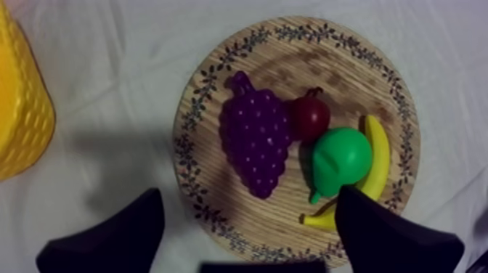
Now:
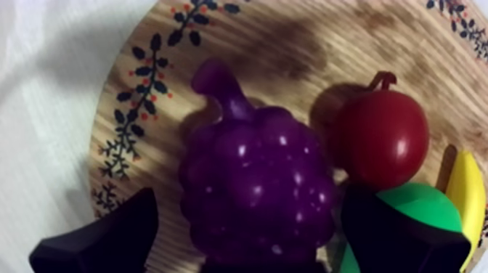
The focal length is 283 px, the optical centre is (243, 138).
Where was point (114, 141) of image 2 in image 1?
[190, 112]
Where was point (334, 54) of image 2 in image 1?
[289, 74]
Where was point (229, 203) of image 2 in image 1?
[249, 117]
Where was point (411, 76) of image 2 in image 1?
[331, 81]
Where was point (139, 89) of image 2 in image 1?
[203, 88]
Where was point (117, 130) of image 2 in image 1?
[192, 107]
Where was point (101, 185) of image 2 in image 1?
[180, 135]
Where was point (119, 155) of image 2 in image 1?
[192, 118]
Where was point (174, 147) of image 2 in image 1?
[219, 115]
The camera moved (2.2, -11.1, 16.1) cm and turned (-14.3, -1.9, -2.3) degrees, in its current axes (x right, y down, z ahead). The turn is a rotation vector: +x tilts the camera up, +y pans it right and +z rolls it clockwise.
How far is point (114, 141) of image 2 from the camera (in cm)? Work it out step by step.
Same point in image 1: (190, 112)
Lens distortion: too large to triangulate
Estimated depth ≈ 14.1 cm
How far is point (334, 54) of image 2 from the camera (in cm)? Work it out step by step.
Same point in image 1: (289, 74)
Lens distortion: too large to triangulate
Estimated depth ≈ 14.5 cm
